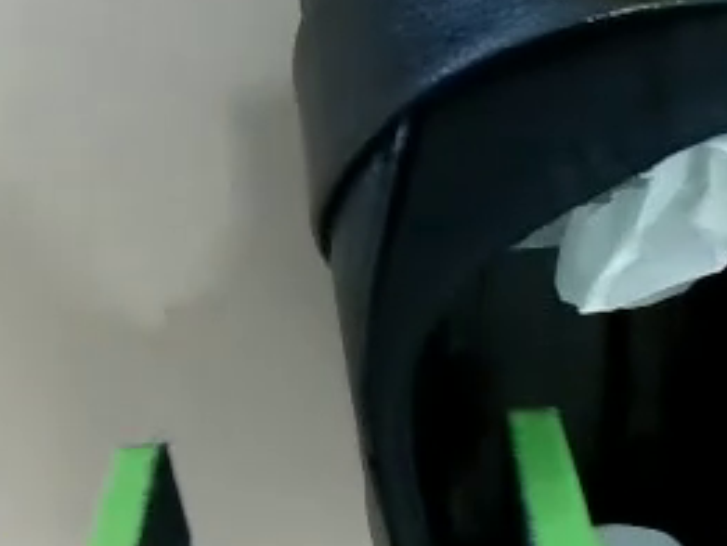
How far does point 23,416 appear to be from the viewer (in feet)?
0.685

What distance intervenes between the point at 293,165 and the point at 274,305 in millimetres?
29

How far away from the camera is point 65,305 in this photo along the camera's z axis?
0.654 feet

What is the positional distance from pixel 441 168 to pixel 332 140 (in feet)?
0.047

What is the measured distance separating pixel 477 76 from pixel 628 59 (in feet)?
0.047

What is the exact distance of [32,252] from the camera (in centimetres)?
19.4

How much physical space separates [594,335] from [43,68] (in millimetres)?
111

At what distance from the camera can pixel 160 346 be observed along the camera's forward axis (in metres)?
0.205

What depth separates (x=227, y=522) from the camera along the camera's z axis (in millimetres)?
223

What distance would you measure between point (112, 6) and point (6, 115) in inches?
1.17

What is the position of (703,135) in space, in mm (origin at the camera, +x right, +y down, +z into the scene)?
(32, -13, 91)

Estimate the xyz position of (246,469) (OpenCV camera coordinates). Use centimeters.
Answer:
(-2.5, 4.3, 21.7)

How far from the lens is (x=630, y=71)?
0.299ft

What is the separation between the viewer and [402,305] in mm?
102

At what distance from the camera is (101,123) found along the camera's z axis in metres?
0.185

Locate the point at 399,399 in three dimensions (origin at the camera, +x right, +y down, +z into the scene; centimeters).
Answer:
(0.4, 1.4, 10.8)

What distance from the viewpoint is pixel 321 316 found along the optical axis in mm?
204
